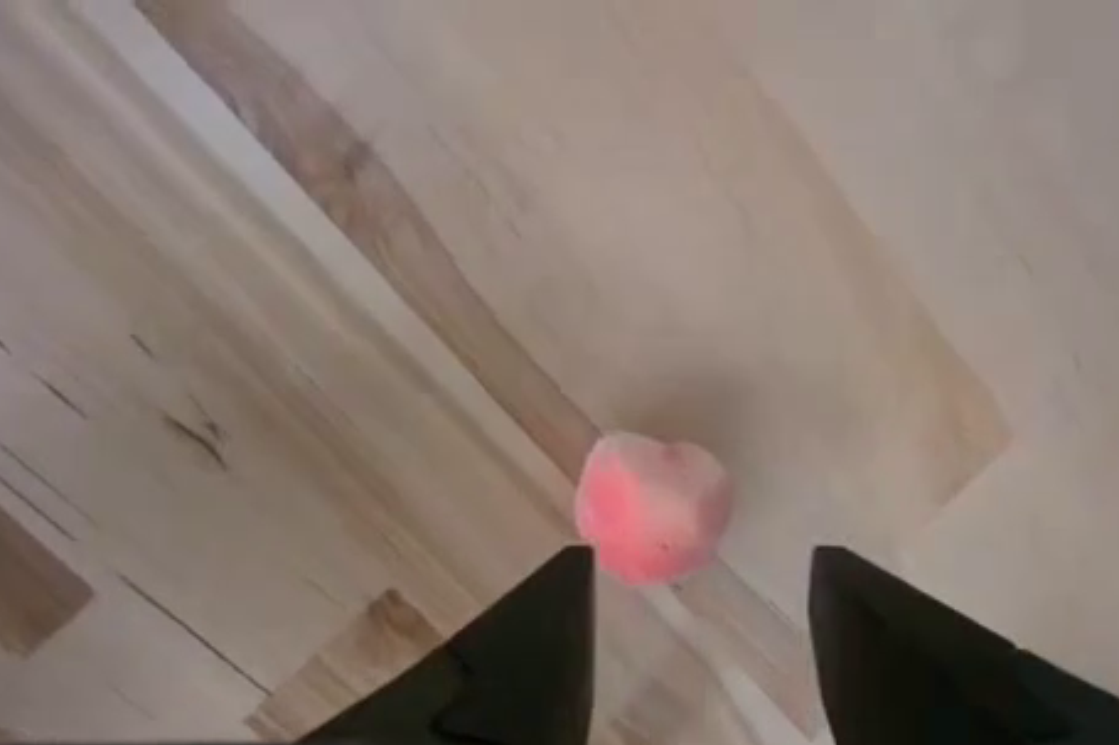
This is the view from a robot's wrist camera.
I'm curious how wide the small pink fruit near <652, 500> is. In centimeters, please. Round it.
3 cm
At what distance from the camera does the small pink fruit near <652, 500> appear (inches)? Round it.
6 in
